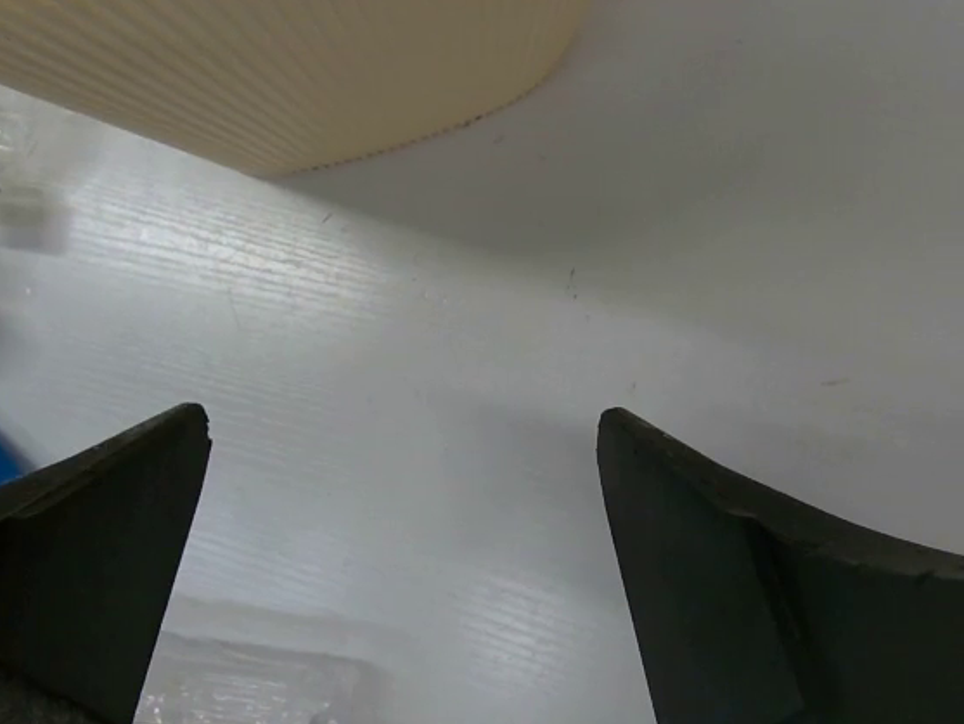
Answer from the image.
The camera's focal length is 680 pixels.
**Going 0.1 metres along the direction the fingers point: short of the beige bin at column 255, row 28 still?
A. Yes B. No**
B

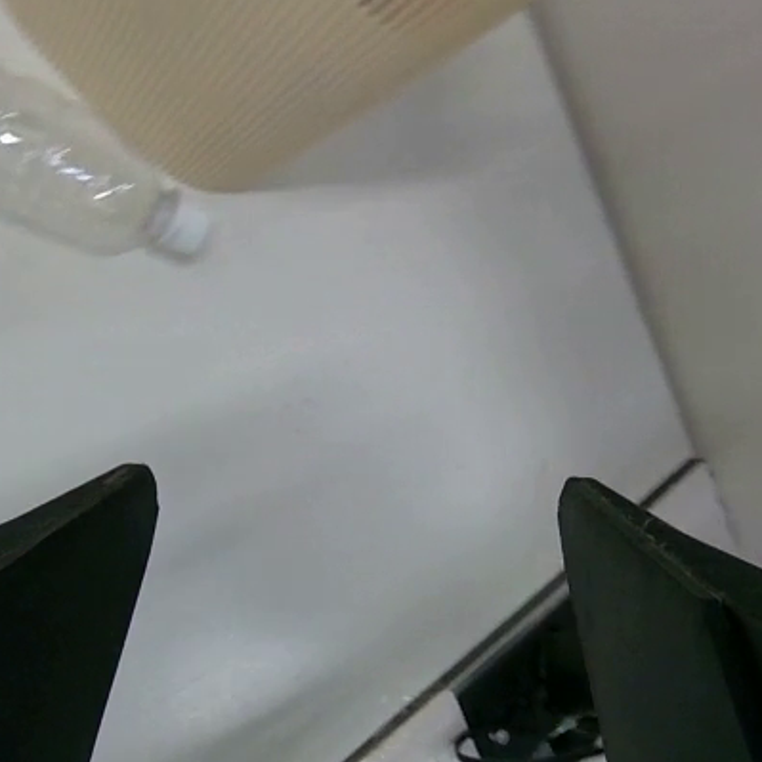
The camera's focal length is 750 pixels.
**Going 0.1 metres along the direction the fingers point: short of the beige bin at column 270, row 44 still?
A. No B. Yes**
B

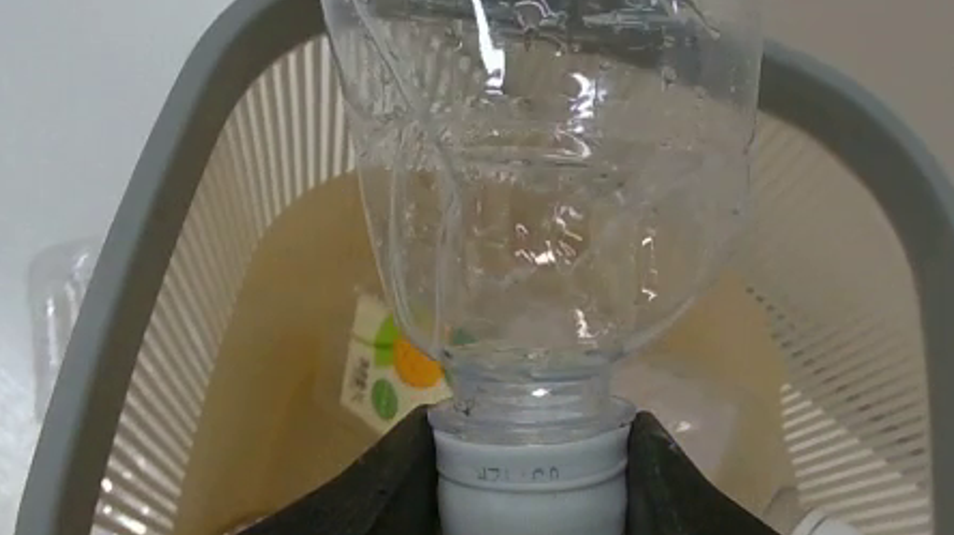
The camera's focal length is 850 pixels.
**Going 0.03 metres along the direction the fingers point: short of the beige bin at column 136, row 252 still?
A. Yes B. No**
A

